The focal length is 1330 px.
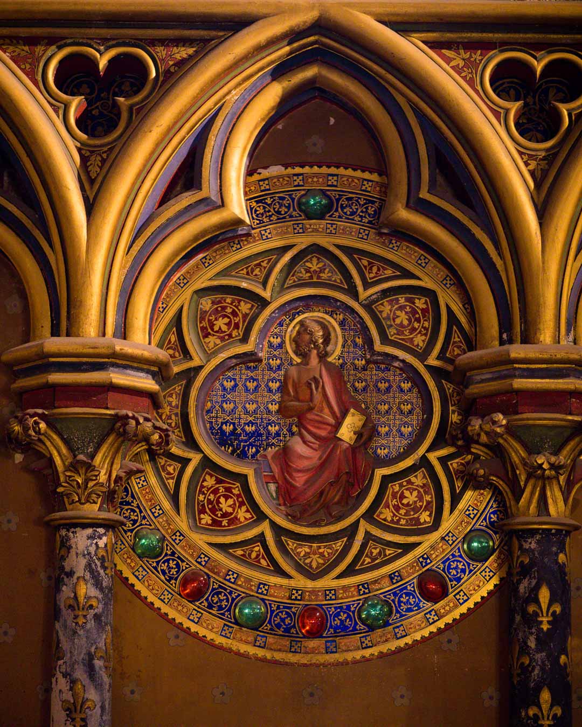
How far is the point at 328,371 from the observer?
8414mm

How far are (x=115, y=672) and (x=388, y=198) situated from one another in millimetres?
3358

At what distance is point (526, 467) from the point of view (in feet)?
25.6

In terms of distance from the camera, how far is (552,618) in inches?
302

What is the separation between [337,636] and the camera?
8.02 metres

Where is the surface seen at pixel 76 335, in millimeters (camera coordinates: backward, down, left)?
(-7922, -169, 1279)

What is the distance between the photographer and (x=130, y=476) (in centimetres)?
807

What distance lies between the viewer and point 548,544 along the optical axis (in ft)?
25.5

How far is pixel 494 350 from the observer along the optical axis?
790cm

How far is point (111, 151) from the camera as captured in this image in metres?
8.23

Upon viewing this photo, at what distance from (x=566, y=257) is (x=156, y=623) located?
3.33m

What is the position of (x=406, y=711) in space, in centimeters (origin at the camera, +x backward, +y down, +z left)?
(-789, 206, -68)

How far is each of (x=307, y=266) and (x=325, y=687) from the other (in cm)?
264

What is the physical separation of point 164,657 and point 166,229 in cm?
260

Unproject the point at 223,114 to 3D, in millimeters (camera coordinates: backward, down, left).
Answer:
(-8305, -1553, 419)

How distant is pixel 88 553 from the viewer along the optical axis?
771 centimetres

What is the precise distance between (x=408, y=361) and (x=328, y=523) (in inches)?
44.8

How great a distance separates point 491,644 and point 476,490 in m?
0.93
